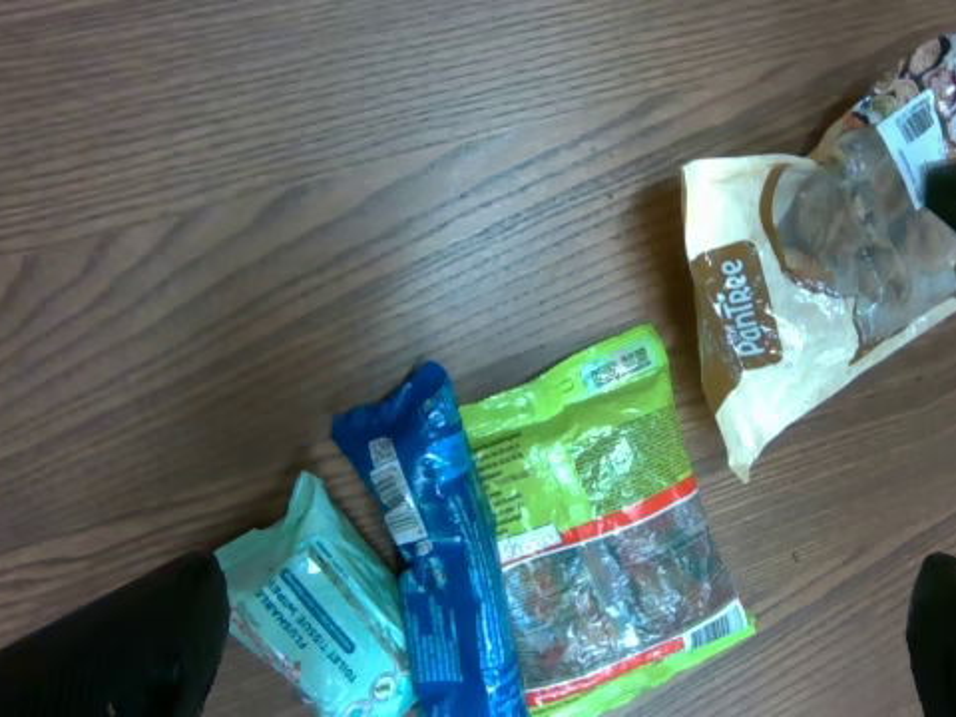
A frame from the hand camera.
Q1. Which way should the end effector shift to line up with the snack bag at column 313, row 618, left or right?
A1. Left.

Q2. What's the z-distance of the barcode label at column 620, row 367 from the camera? Use inches.
A2. 13.0 inches.

Q3. Determine the left-right offset of the barcode label at column 620, row 367 from the fingertips. Use inches.
A3. Right: 1.3 inches.

Q4. How far do I shift left or right to line up with the blue packet at column 399, row 437? Use inches.
A4. Left: 2.7 inches.

Q5. How much reach is still needed along the approach axis to get level with the snack bag at column 313, row 618? Use inches.
A5. 5.2 inches.

